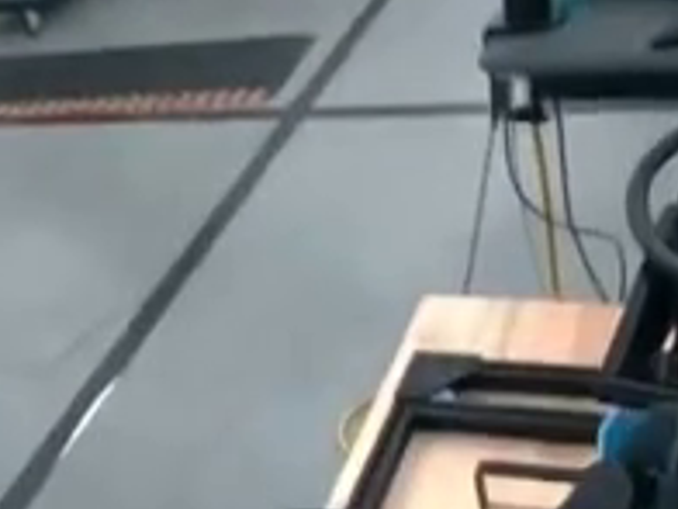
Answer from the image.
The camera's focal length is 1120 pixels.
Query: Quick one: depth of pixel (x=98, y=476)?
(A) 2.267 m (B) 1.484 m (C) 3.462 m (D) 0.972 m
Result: A
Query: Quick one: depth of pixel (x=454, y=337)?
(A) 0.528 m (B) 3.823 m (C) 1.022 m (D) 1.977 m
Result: C
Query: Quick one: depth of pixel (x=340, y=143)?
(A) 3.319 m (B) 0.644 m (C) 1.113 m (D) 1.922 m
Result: A
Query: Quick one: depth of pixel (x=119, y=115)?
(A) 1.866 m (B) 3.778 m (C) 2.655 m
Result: B
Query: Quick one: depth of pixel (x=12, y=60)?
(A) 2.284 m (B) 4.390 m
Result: B
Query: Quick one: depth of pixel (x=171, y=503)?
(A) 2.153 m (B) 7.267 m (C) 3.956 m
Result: A
